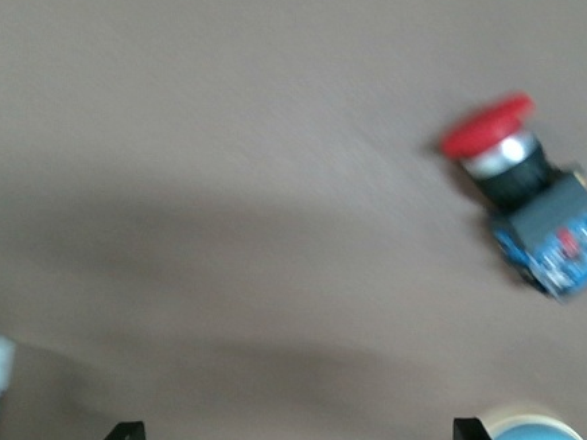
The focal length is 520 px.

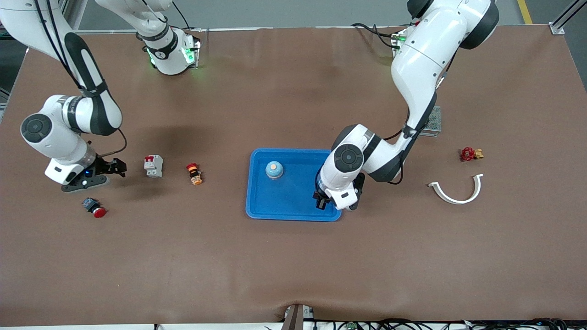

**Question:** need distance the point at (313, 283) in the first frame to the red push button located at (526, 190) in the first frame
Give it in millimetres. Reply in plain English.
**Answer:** Just about 95 millimeters.

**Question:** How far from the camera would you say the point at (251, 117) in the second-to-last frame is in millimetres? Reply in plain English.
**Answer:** Estimated at 216 millimeters.

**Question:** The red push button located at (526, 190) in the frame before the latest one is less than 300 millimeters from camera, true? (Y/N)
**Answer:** Y

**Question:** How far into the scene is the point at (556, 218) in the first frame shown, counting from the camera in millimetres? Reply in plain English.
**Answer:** 195 millimeters.

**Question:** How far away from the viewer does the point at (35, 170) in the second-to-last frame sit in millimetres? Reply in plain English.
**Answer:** Depth: 216 millimeters.

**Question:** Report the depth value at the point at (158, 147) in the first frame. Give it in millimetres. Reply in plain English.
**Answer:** Looks like 216 millimeters.

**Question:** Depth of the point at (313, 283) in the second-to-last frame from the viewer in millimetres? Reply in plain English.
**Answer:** That's 222 millimeters.

